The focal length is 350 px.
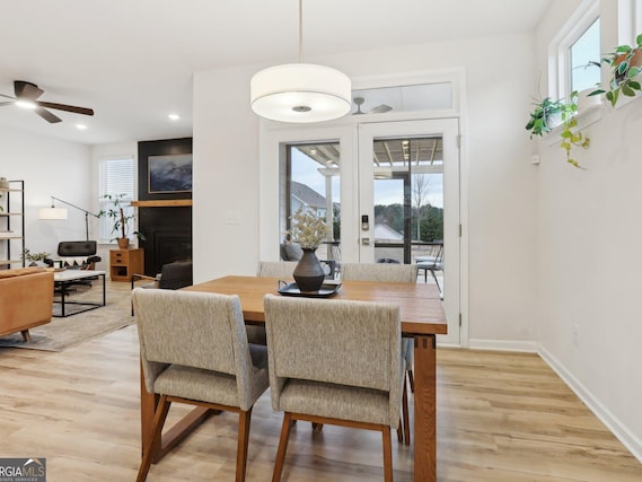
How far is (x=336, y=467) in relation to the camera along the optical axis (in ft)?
5.34

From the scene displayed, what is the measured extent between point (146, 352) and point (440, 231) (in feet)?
8.41

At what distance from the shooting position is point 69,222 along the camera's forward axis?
7.21 metres

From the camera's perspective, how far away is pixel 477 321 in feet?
10.2

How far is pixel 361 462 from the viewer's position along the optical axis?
5.45ft

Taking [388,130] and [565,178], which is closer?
[565,178]

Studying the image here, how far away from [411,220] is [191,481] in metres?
2.55

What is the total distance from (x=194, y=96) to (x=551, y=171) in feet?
11.7

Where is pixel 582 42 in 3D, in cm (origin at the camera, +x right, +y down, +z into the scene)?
(186, -141, 241)

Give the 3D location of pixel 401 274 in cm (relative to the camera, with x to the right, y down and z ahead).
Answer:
(55, 23, 237)

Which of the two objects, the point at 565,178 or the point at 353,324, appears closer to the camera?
the point at 353,324

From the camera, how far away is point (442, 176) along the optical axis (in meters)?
3.18

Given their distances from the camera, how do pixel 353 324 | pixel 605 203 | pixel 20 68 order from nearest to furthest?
pixel 353 324
pixel 605 203
pixel 20 68

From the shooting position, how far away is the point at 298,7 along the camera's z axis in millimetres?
2667

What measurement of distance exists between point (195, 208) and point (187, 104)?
6.15 ft

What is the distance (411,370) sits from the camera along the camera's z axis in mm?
2218

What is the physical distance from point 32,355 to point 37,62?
2859 mm

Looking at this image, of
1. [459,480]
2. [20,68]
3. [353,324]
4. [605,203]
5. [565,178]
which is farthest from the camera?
[20,68]

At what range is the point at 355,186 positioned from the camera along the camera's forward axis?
3389mm

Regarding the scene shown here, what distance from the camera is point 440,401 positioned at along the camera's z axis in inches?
86.7

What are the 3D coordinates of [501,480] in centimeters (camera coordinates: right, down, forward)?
(79, 105, 151)

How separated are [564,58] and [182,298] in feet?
10.4
